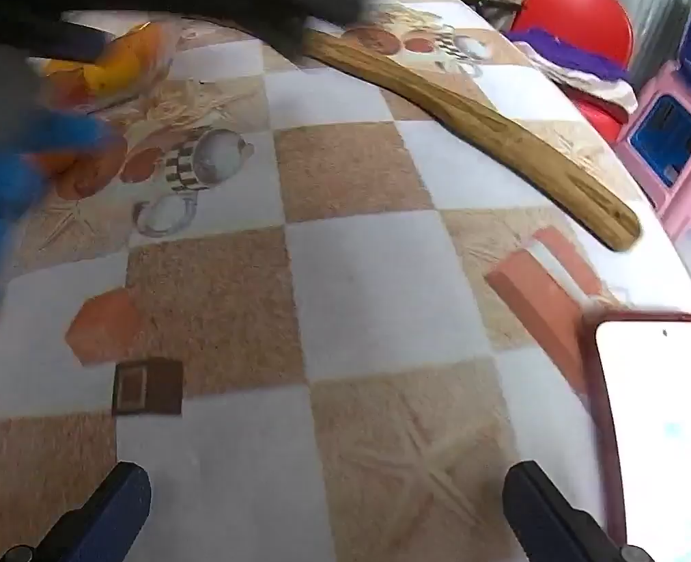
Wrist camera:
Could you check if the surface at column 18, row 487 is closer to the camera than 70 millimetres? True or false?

false

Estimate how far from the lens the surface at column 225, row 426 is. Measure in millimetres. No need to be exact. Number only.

117

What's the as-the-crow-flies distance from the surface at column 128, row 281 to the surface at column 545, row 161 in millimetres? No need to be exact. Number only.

192

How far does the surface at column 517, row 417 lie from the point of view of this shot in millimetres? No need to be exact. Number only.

122

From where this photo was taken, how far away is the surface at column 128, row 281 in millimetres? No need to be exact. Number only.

146

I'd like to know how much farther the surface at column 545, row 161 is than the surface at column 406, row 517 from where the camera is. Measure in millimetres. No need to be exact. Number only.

79

